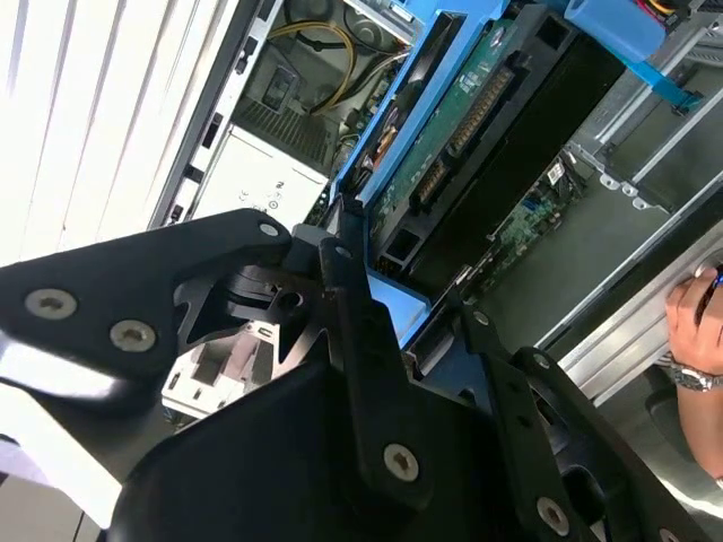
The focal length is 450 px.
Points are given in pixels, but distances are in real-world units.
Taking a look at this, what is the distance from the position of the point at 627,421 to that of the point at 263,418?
0.888 m

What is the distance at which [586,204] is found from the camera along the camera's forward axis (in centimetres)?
45.6

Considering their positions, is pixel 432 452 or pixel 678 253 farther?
pixel 678 253

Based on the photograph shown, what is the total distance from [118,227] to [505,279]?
466mm

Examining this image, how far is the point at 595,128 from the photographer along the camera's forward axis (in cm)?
34.0

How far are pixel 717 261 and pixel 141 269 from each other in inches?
25.65

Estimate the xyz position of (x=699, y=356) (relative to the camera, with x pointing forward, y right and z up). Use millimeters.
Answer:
(555, 426, -109)

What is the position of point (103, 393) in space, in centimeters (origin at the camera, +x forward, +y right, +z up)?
(6.2, -3.6, -1.7)

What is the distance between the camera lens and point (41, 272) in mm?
69

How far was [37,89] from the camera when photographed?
1.488 feet

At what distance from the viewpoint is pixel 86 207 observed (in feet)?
1.713

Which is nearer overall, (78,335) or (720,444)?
(78,335)

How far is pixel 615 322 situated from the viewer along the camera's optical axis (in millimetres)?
597

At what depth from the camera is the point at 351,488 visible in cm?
6.2

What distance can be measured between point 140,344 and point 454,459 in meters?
0.054

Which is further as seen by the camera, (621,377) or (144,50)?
(621,377)

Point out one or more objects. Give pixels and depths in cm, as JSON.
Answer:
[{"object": "disk", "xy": [475, 125], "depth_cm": 11.6}]

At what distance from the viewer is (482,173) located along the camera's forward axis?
0.121m
